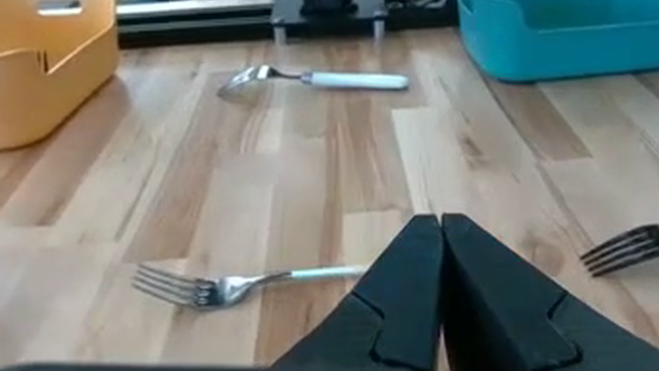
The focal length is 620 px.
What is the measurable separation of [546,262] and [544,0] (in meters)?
0.375

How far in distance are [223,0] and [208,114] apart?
0.291m

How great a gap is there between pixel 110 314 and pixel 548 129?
0.319 metres

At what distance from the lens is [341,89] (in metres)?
0.550

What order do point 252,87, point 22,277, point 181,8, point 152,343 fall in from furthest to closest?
point 181,8, point 252,87, point 22,277, point 152,343

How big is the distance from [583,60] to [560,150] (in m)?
0.130

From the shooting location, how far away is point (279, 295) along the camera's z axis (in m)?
0.330

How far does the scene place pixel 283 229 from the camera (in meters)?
0.380

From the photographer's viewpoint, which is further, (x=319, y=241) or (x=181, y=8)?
(x=181, y=8)

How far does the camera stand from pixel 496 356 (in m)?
0.070

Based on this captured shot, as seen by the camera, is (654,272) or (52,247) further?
(52,247)

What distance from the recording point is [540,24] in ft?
2.022

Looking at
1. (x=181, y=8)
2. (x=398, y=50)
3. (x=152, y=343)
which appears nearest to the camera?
(x=152, y=343)

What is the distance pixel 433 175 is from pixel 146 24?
1.486 feet

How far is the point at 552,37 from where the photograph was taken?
49.5 centimetres

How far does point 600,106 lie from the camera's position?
480 millimetres

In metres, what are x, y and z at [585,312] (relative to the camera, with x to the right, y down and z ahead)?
(0.029, 0.014, 0.068)

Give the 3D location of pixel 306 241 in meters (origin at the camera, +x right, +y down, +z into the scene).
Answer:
(-0.012, 0.032, 0.367)

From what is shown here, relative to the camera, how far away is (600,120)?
458mm

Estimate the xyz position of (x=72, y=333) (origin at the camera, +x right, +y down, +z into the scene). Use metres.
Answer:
(-0.124, 0.071, 0.321)

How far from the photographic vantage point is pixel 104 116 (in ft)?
1.772

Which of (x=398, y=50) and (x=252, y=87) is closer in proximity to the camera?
(x=252, y=87)

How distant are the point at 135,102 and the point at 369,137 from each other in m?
0.222
